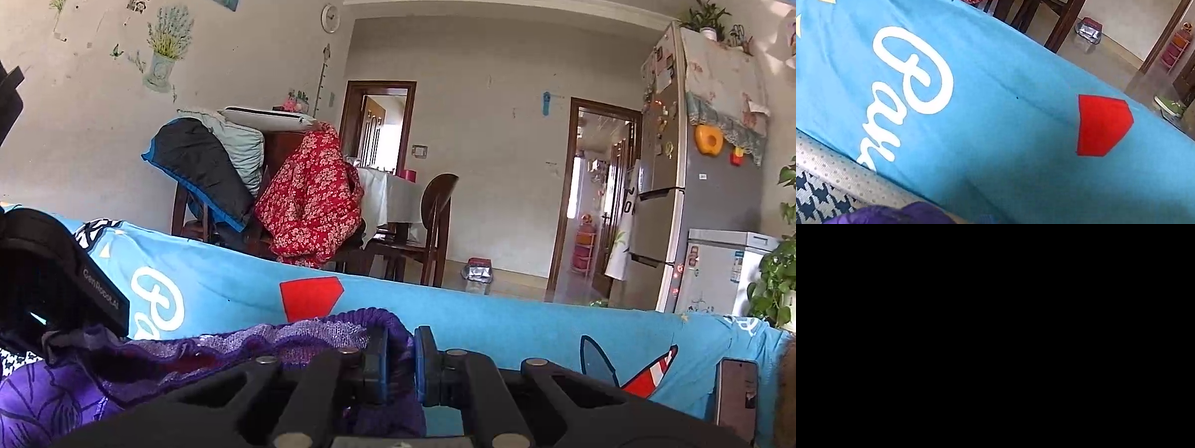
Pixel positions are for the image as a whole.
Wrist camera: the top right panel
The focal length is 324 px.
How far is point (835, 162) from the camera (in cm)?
29.3
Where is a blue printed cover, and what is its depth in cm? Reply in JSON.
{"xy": [974, 107], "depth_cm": 27.7}
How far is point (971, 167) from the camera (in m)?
0.295
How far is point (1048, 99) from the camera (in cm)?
26.9
